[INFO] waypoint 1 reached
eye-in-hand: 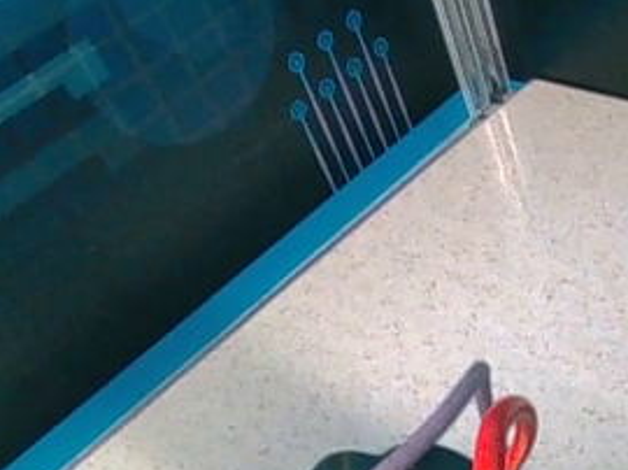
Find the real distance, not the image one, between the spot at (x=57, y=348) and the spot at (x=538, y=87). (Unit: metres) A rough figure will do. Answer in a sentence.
The distance separating the spot at (x=57, y=348) and the spot at (x=538, y=87) is roughly 0.51 m.
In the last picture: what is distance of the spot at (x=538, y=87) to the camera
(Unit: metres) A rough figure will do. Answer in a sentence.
In camera coordinates, the spot at (x=538, y=87) has a depth of 0.92 m.
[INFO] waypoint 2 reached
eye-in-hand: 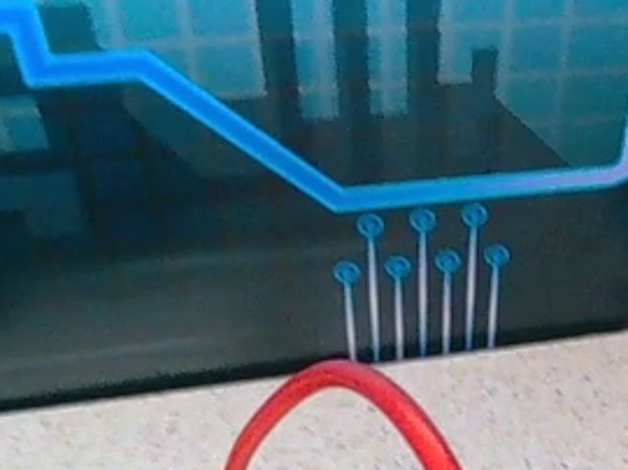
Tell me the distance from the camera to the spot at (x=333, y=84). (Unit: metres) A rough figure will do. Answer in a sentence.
Looking through the camera, the spot at (x=333, y=84) is about 0.57 m away.
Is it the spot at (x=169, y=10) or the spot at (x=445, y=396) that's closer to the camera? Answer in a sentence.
Depth-wise, of the spot at (x=169, y=10) and the spot at (x=445, y=396), the nearer is the spot at (x=169, y=10).
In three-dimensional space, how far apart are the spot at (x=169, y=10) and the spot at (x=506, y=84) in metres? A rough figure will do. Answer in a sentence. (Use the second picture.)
The estimated distance from the spot at (x=506, y=84) to the spot at (x=169, y=10) is 0.20 m.
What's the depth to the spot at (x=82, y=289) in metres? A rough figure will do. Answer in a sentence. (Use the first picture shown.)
The range from the camera to the spot at (x=82, y=289) is 0.78 m.
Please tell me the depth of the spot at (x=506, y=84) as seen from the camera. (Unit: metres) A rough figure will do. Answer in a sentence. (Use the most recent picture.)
From the lens, the spot at (x=506, y=84) is about 0.58 m away.
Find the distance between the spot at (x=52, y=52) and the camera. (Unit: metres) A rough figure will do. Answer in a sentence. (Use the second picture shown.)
Seen from the camera, the spot at (x=52, y=52) lies at a depth of 0.55 m.
